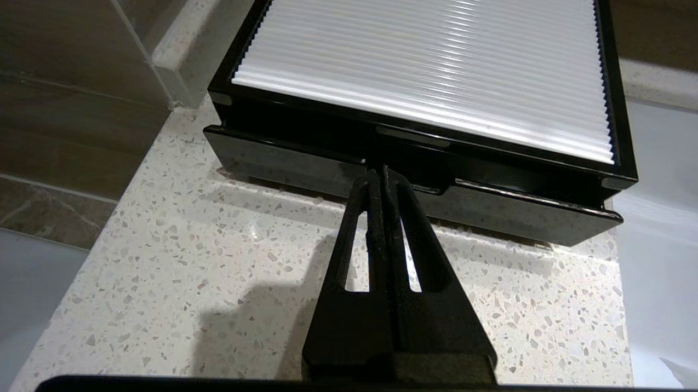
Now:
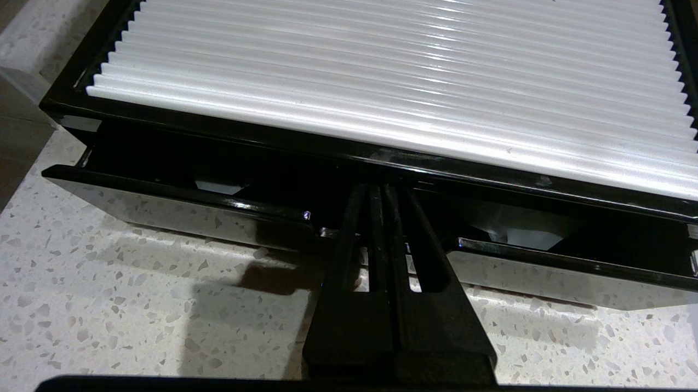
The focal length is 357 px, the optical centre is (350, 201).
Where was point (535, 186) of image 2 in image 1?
[505, 149]
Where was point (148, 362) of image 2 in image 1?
[243, 265]
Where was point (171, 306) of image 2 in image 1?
[257, 232]
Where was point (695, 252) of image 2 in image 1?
[605, 198]
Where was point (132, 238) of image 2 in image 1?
[229, 187]
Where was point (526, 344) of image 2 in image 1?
[502, 270]
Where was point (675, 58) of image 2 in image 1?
[603, 77]
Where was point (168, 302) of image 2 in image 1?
[255, 229]
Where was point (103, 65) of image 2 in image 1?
[239, 66]
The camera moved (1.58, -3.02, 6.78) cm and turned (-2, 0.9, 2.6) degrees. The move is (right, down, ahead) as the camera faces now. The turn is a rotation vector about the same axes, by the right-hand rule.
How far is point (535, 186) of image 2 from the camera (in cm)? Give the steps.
In image 1: (505, 149)
Lens distortion: small
With the camera's turn undone = (505, 149) rotated by (2, -0.9, -2.6) degrees = (497, 130)
Parallax in y = 130 - 186 = -56 px
Pixels from centre = 130 - 201 = -71 px
Depth = (focal length × move down - pixels from centre × move ahead) / parallax = (357 × (-3.02) - (-71) × 6.78) / (-56) = (-1078.14 - (-481.38)) / (-56) = -596.76 / (-56) = 10.7 cm
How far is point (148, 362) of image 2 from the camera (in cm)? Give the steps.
In image 1: (243, 265)
Lens distortion: small
With the camera's turn undone = (243, 265) rotated by (2, -0.9, -2.6) degrees = (240, 257)
Parallax in y = 257 - 362 = -105 px
Pixels from centre = 257 - 201 = 56 px
Depth = (focal length × move down - pixels from centre × move ahead) / parallax = (357 × (-3.02) - 56 × 6.78) / (-105) = (-1078.14 - 379.68) / (-105) = -1457.82 / (-105) = 13.9 cm
